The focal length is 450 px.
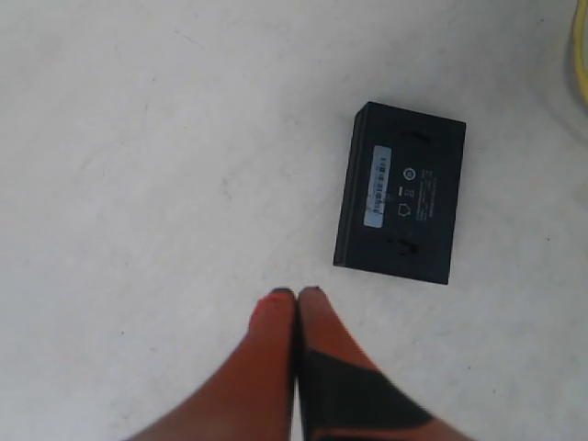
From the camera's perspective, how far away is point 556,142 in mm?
260

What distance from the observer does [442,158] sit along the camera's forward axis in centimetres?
22.4

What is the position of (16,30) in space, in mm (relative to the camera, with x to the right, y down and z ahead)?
(-135, -83, 224)

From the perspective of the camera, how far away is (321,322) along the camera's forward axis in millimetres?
96

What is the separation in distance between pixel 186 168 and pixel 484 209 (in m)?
0.161

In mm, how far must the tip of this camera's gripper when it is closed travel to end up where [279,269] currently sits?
109

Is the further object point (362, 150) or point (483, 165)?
point (483, 165)

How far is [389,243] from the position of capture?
0.214 meters

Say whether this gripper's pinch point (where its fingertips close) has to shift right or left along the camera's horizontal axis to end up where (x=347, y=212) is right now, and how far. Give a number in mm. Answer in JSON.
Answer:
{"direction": "right", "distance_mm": 25}

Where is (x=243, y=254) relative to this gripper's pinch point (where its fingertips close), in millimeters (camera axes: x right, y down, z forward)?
(-26, -4, 107)

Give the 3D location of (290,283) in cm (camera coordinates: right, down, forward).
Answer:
(-0.1, 4.2, 22.8)

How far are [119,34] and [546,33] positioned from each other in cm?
23.9

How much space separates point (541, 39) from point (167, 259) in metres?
0.244

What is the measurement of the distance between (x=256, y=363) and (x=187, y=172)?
16.0 cm

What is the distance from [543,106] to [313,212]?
0.486 ft

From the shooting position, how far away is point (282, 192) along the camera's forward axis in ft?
0.765

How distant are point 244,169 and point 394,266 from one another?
8.8cm

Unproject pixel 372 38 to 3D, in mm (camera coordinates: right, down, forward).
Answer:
(44, -89, 251)

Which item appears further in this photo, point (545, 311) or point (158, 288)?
point (545, 311)

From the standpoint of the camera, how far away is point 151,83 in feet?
0.755

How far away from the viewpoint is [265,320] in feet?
0.316

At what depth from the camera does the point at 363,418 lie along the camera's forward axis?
64 mm

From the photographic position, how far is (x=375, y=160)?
0.218 meters

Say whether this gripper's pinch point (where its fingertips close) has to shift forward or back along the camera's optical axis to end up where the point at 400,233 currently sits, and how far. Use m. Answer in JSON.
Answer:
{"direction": "forward", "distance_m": 0.096}
